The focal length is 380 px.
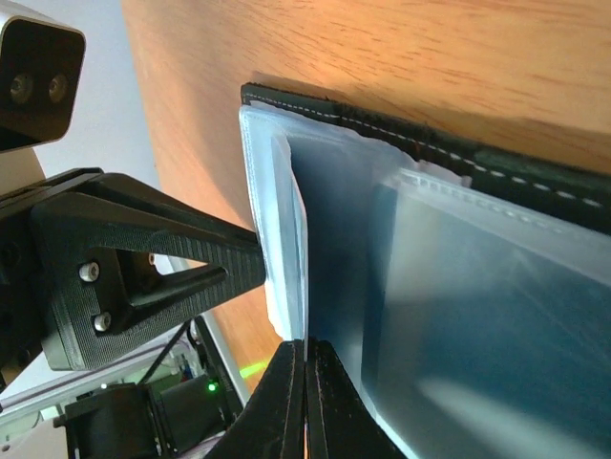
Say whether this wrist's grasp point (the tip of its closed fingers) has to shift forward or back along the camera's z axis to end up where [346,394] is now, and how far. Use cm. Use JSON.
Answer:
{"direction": "back", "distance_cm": 3.0}

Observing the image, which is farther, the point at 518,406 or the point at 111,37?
the point at 111,37

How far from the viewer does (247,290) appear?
0.150 meters

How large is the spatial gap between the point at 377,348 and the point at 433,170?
0.051 metres

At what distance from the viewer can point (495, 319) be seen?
0.062 m

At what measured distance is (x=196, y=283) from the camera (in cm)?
15.2

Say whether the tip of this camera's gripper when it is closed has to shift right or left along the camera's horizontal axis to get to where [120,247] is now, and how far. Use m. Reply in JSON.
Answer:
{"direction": "left", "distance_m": 0.064}

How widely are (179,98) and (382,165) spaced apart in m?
0.216

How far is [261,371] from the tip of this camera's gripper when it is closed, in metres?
0.182

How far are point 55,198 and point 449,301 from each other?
0.420ft

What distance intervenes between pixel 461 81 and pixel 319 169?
4.3cm

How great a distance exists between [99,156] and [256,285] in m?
0.454

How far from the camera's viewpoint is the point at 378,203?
0.266ft

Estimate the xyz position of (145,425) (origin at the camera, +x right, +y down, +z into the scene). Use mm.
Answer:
(-148, 186, 350)

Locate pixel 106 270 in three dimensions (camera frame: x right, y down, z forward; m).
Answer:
(-0.073, 0.016, 0.138)

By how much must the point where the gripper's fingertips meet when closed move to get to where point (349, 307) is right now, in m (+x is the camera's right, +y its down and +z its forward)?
(0.013, -0.011, 0.011)

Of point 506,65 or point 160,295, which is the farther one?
point 160,295

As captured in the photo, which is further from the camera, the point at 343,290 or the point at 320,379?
the point at 343,290

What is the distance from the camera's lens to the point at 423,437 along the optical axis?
0.291ft

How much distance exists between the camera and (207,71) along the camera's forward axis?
0.603ft

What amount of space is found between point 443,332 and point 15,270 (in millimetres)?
127

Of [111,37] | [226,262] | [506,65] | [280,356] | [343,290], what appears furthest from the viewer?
[111,37]

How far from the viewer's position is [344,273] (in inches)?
4.08

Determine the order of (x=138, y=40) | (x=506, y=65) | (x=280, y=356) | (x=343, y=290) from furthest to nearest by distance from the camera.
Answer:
(x=138, y=40)
(x=343, y=290)
(x=280, y=356)
(x=506, y=65)

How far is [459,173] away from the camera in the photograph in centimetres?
6.3

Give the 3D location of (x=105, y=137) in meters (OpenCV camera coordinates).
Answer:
(-0.262, -0.119, 0.494)

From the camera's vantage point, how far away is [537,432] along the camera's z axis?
0.060 metres
